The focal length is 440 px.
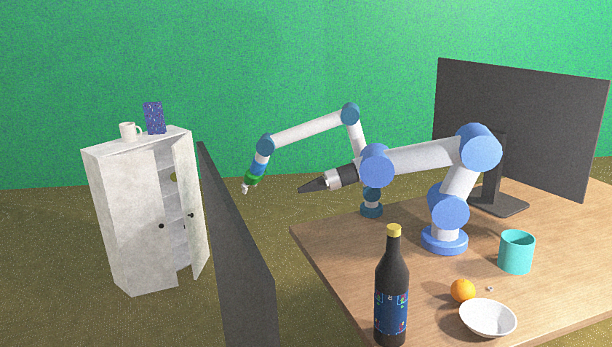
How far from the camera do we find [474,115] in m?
1.628

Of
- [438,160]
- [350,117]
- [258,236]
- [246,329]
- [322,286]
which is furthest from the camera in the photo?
[258,236]

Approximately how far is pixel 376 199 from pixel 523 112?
0.563m

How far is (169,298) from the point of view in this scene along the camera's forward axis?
2.343 meters

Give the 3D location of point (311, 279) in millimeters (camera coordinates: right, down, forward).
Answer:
(29, 588, 2443)

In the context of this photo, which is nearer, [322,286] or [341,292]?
[341,292]

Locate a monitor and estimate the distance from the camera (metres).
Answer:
(526, 127), 1.462 metres

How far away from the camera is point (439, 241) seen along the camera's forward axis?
1359 mm

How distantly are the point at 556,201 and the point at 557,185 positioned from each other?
261 millimetres

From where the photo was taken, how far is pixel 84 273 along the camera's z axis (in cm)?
259.1

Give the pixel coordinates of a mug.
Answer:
(515, 254)

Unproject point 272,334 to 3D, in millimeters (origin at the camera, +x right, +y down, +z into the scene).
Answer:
(-55, 266, 728)

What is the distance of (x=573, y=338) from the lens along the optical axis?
77.52 inches

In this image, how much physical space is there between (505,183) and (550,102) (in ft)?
1.664

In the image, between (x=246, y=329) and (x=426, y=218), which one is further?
(x=426, y=218)

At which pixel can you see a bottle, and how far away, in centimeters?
(391, 293), 95.6 centimeters

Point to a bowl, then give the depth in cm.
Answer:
[487,318], 108.8 cm

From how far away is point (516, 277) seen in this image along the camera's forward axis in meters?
1.238

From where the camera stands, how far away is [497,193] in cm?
161.1

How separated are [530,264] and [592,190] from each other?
690 millimetres

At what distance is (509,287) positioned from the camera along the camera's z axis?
3.932ft
